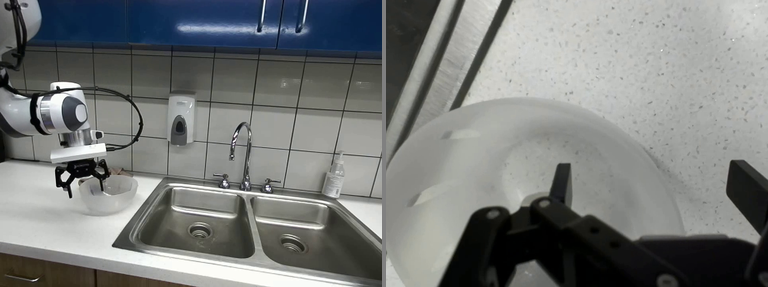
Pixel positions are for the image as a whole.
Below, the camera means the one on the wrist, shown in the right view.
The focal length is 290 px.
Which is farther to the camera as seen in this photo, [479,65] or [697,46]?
[479,65]

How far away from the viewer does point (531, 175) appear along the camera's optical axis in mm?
271

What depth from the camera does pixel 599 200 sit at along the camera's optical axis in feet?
0.88

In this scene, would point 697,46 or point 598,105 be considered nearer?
point 697,46

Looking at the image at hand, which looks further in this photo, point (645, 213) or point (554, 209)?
point (645, 213)

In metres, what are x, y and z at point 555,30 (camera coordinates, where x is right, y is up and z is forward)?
(-0.016, 0.087, 0.224)

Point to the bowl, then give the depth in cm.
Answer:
[469, 159], 24.5 cm

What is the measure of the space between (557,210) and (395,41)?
23.0 centimetres

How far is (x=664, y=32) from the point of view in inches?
8.33

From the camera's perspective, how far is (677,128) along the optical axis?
23.5 cm

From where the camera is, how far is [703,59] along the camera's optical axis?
8.40 inches

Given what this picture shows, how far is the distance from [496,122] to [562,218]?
151mm

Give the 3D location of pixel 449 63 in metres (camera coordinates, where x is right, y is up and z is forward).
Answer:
(-0.104, 0.065, 0.244)

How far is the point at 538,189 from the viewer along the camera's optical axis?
27.5 cm

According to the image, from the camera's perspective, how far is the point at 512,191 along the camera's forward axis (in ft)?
0.91

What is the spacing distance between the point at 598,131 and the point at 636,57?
0.215 feet

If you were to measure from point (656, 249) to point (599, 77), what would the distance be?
0.17 m

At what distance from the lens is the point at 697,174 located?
0.806 ft
